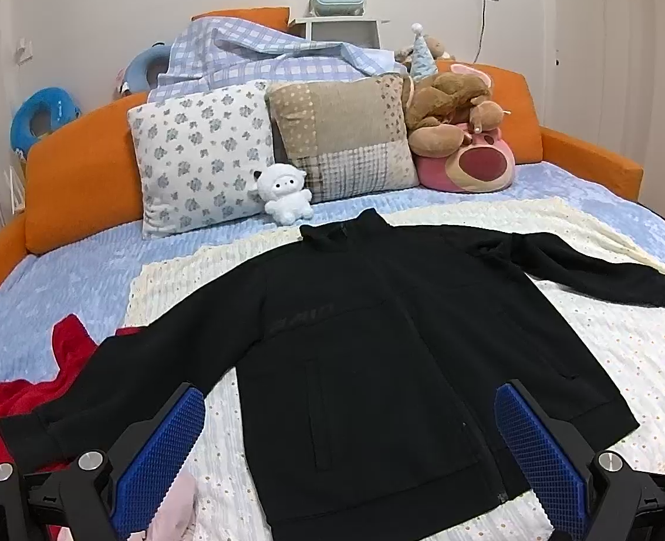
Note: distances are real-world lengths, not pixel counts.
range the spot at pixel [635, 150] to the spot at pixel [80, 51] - 325.6 cm
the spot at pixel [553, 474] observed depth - 6.7 cm
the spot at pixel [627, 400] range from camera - 35.1 cm
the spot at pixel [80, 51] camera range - 95.3 cm
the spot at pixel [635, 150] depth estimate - 180.9 cm
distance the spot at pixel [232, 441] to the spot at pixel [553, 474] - 41.7 cm
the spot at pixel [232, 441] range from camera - 40.6 cm
